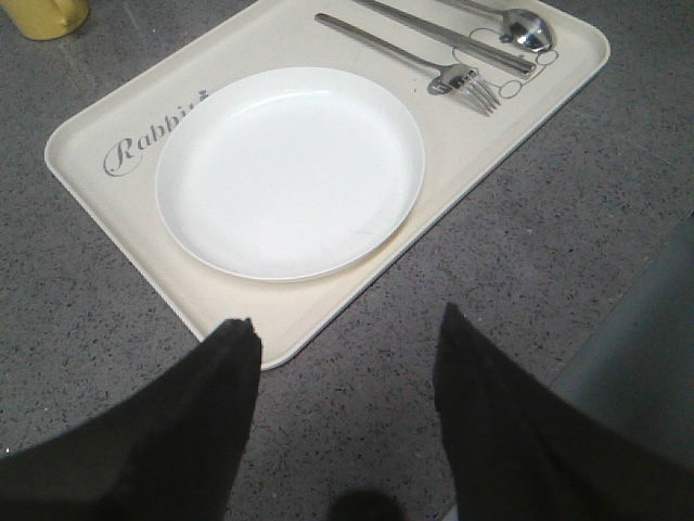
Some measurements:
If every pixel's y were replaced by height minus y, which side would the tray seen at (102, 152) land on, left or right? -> Left.
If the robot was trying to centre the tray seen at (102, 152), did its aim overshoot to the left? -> No.
